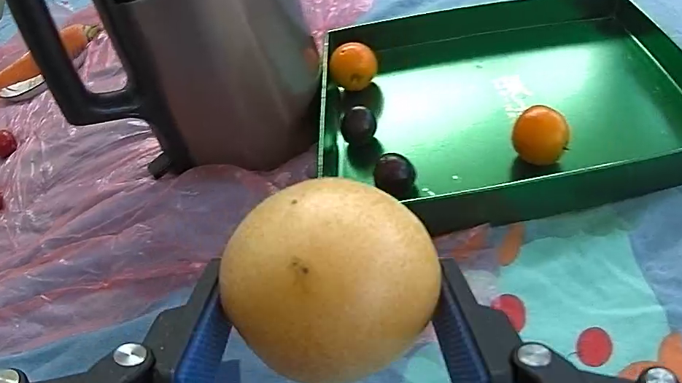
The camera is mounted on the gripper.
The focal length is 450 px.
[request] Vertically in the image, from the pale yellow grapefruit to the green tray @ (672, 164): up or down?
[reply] up
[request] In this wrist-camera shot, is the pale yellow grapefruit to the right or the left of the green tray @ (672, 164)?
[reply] left
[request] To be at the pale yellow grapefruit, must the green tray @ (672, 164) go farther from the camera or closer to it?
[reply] closer
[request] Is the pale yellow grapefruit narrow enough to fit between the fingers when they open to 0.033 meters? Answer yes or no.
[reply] no
